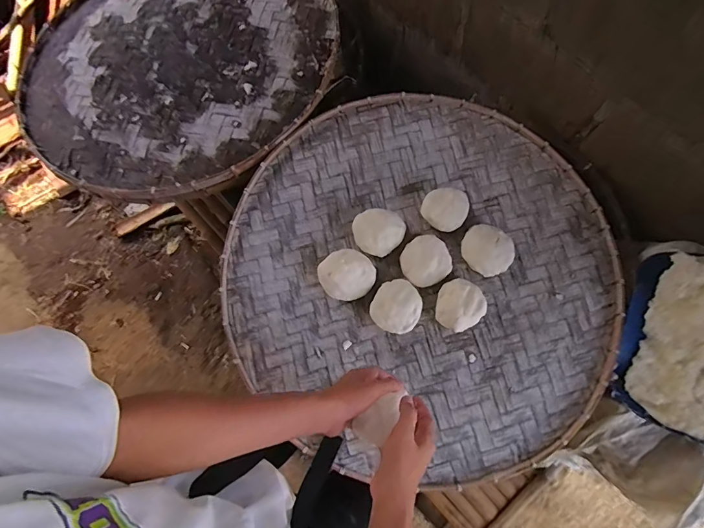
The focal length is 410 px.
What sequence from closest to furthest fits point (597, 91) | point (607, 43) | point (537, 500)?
1. point (607, 43)
2. point (597, 91)
3. point (537, 500)

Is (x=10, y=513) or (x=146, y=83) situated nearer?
(x=10, y=513)

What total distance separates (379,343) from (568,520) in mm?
973

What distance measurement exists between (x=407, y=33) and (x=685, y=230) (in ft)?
2.297

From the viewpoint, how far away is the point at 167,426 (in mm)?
419

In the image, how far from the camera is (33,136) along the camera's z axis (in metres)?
0.822

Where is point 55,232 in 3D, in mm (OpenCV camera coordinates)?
(-1050, -111, 1443)

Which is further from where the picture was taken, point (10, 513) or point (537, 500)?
point (537, 500)

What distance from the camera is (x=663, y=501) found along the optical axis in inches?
28.52

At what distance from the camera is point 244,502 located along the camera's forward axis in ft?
1.603

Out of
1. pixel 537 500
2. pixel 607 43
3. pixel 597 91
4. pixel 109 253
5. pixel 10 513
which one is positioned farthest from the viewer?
pixel 109 253

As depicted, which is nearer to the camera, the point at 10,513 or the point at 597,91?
the point at 10,513

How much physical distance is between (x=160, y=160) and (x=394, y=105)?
1.570 feet

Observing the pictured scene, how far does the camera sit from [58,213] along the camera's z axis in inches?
56.96

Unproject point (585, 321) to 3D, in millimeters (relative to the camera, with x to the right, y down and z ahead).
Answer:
(417, 104, 728)

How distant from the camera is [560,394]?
0.696 meters

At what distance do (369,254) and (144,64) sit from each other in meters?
0.631

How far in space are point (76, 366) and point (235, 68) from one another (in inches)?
27.84

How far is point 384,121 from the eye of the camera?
825 mm

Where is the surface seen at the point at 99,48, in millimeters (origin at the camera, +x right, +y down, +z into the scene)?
(-554, -473, 893)

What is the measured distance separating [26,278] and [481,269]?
4.822 ft

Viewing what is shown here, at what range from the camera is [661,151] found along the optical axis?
69.5 centimetres

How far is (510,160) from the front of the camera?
0.814 meters
